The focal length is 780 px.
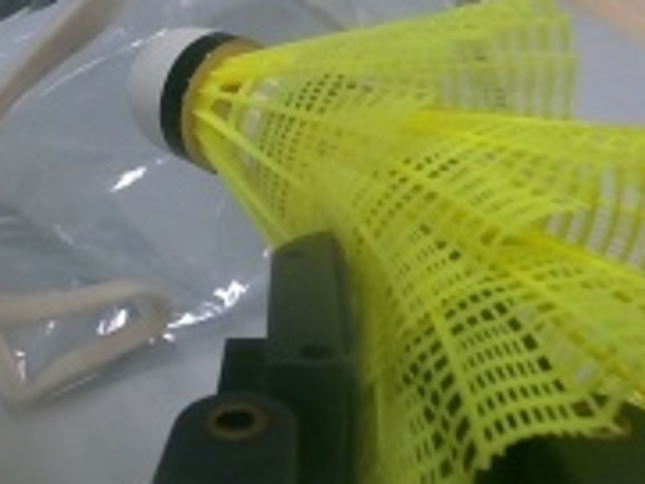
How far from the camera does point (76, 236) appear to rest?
341 millimetres

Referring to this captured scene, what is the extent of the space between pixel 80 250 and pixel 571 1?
0.34 m

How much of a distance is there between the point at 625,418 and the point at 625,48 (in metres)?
0.39

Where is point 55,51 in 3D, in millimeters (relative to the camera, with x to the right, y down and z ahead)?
(-61, -43, 175)

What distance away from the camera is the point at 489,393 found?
0.248ft

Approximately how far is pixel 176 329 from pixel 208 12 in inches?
8.89

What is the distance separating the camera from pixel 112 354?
11.64 inches

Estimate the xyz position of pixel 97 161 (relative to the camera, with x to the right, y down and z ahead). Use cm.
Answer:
(-11.1, -3.9, 37.9)

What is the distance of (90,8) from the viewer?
0.18 m

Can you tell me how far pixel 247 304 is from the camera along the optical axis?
0.32m

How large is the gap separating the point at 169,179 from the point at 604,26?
0.25 m

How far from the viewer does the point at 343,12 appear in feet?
1.45

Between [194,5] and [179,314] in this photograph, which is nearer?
[179,314]

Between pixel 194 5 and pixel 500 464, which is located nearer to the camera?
pixel 500 464

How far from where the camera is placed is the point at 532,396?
2.93 inches

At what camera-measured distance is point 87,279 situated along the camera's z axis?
0.33 metres
